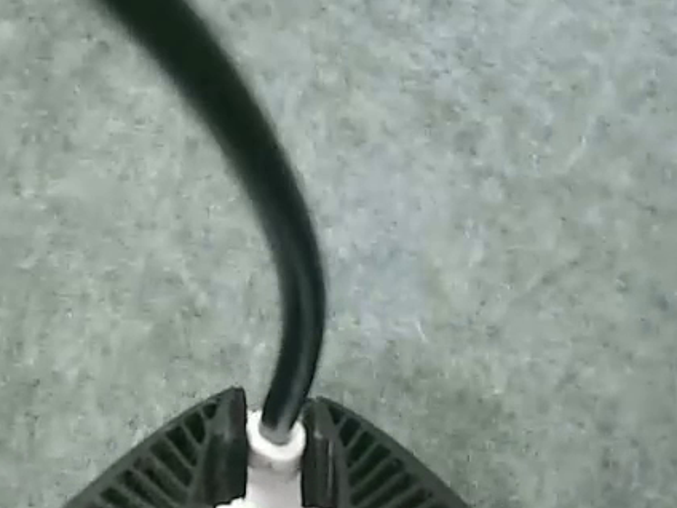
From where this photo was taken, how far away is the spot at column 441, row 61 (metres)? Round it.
It's about 0.19 metres away.
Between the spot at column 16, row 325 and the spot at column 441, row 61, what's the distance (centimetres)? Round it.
It comes to 12 centimetres.
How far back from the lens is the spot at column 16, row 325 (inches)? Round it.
Somewhere near 6 inches.
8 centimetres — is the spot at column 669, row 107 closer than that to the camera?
No.
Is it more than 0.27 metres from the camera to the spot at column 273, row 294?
No.
